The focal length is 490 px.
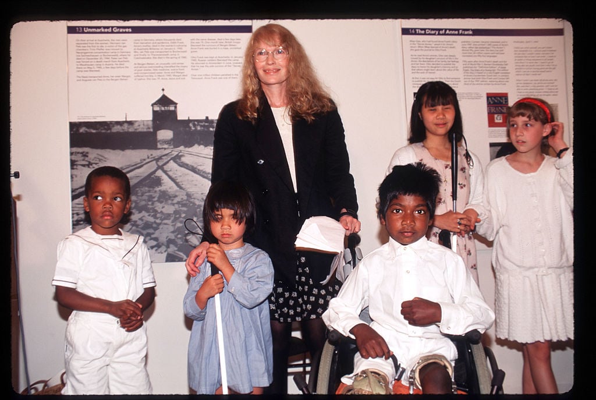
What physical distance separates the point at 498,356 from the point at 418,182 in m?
2.39

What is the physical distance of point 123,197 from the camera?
9.92ft

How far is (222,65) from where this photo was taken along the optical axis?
4016 millimetres

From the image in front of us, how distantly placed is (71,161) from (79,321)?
1.51 meters

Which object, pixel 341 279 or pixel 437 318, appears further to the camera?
pixel 341 279

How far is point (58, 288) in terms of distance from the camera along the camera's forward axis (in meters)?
2.90

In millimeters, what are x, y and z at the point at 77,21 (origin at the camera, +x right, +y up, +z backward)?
(-1762, 1429, -3916)

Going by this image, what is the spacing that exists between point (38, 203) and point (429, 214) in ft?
10.0

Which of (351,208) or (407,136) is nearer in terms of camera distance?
(351,208)

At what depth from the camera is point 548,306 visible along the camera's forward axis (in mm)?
3305

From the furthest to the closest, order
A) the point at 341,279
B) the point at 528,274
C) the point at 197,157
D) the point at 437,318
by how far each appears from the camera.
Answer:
1. the point at 197,157
2. the point at 528,274
3. the point at 341,279
4. the point at 437,318

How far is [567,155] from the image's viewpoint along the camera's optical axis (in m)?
3.27

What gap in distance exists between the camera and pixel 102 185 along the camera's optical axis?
9.78 feet

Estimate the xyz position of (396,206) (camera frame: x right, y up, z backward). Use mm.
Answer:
(505, -36, -2504)

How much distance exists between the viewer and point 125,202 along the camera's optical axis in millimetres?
3055

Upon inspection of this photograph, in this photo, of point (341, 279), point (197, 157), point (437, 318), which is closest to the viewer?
point (437, 318)

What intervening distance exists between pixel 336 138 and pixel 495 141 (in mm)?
1861

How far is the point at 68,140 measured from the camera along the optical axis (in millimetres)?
3908

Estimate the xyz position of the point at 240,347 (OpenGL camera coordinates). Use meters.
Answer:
(-0.30, -0.78, -2.60)

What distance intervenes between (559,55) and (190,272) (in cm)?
369

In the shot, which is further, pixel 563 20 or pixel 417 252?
pixel 563 20

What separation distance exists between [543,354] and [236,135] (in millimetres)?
2534

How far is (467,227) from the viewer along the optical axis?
9.73ft
